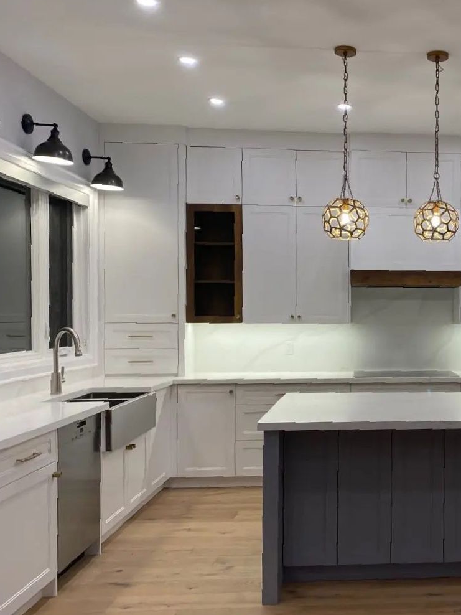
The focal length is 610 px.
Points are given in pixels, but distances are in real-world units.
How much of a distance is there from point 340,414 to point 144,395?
174cm

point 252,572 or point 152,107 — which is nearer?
point 252,572

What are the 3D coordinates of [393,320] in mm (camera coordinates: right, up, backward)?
(1467, -121, -5506)

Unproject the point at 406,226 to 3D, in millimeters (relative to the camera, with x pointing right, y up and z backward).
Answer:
(1468, 676, -5104)

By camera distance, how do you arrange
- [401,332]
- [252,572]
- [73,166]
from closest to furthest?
[252,572], [73,166], [401,332]

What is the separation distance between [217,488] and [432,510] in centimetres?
217

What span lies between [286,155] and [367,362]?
1.96 metres

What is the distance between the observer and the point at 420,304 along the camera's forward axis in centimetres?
550

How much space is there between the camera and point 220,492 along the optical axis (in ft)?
15.6

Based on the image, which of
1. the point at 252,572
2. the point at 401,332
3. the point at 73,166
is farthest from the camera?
the point at 401,332

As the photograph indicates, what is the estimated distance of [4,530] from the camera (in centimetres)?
242

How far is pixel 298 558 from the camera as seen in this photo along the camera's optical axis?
299 cm

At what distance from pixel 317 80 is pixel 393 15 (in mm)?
934

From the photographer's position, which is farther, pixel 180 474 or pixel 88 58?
pixel 180 474

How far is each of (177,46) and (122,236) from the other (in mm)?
1819

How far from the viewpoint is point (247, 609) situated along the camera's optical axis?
2757 mm

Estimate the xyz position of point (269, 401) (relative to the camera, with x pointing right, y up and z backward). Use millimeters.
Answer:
(305, -745, -4828)

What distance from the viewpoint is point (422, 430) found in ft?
9.91

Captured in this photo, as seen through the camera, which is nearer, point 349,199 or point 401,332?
point 349,199

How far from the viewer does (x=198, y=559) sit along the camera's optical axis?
132 inches

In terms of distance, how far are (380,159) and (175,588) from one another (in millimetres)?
3728

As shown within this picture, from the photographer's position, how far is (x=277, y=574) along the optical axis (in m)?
2.79

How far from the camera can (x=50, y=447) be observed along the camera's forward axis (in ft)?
9.20
